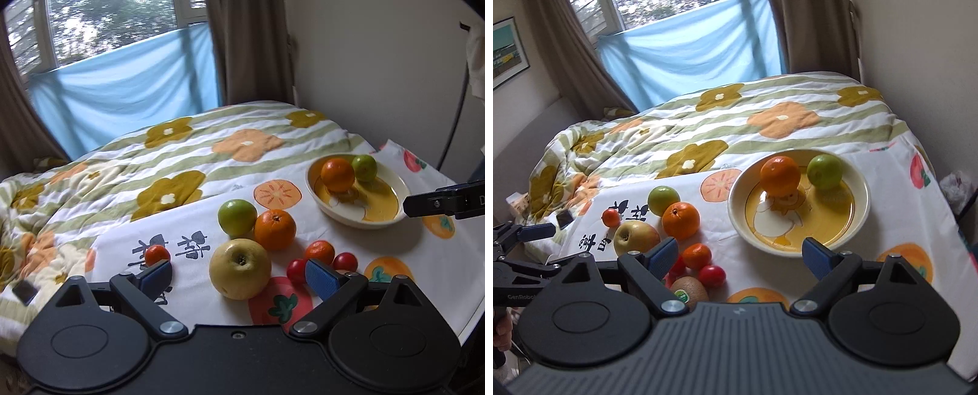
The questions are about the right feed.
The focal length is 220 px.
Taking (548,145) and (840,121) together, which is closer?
(840,121)

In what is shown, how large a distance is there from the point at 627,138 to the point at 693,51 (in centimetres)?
80.3

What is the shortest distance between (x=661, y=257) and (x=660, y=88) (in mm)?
1749

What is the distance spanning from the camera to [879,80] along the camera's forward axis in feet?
3.257

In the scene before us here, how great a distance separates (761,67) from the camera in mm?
1470

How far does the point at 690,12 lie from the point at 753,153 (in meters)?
1.223

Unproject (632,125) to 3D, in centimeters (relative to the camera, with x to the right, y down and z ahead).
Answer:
(-60.6, -35.0, 116.8)

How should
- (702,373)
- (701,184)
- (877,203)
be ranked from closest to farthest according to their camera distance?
(702,373) < (877,203) < (701,184)

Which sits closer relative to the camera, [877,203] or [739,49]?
[877,203]

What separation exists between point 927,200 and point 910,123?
0.860 meters

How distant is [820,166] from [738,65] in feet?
4.695

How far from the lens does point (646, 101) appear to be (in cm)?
163.0

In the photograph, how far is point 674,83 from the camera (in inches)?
60.43

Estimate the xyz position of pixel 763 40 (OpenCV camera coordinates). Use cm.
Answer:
(17.3, -101.6, 133.5)

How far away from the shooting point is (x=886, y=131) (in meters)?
0.648

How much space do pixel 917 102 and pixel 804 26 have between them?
0.810 meters

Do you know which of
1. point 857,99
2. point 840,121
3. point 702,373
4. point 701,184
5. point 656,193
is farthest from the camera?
point 857,99

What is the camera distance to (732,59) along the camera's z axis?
4.700 ft

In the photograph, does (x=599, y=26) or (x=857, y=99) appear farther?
(x=599, y=26)

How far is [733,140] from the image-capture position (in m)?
0.845

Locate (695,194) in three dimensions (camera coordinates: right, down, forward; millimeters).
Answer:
(-77, 14, 405)

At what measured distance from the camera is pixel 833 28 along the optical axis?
3.534 feet

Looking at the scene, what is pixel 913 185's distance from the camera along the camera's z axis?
0.933 feet
